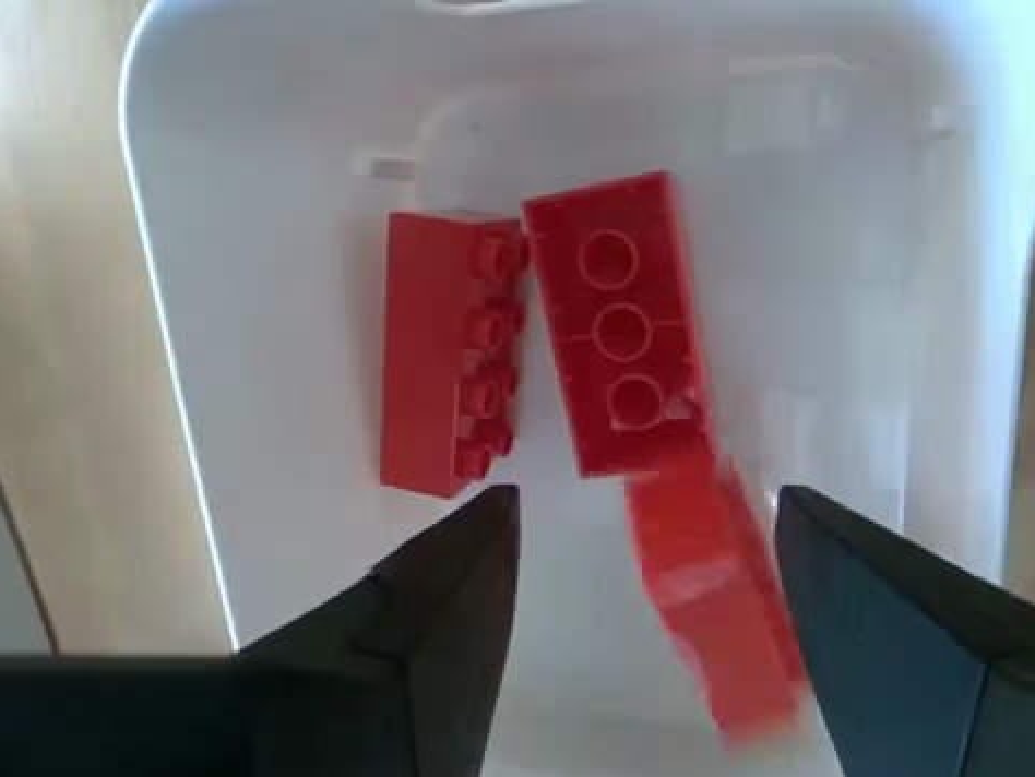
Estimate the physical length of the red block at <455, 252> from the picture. 6.5 cm
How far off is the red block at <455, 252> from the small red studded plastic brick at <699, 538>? 8.3 cm
